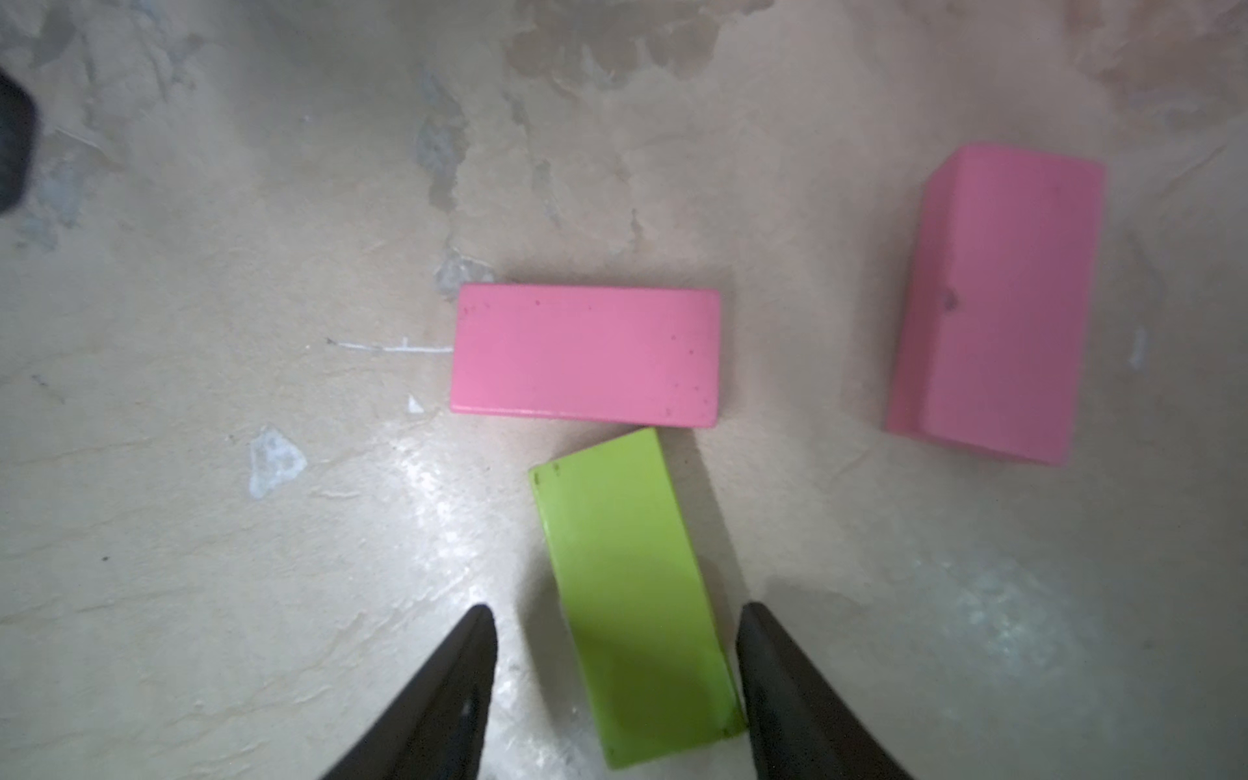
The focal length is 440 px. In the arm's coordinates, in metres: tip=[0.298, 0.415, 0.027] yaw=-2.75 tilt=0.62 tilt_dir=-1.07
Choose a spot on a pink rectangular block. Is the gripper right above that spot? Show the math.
Pink rectangular block: at (569, 353)
Going straight down, the gripper lands at: (619, 637)
Offset right in the picture ≈ -0.012 m
Offset up in the picture ≈ 0.058 m
Picture right, in the arm's axes = (cos(yaw), sin(yaw)) = (cos(-2.75), sin(-2.75)) = (-0.924, -0.382)
Picture up, in the arm's axes = (-sin(yaw), cos(yaw)) = (0.382, -0.924)
Move = offset right * picture right + offset up * picture up = -0.012 * (-0.924, -0.382) + 0.058 * (0.382, -0.924) = (0.033, -0.049) m
Goal = tip + move = (0.298, 0.415) + (0.033, -0.049) = (0.331, 0.366) m
Distance to move = sqrt(0.033^2 + (-0.049)^2) = 0.059 m
Lined up (within 0.02 m)? 0.059 >= 0.02, so no
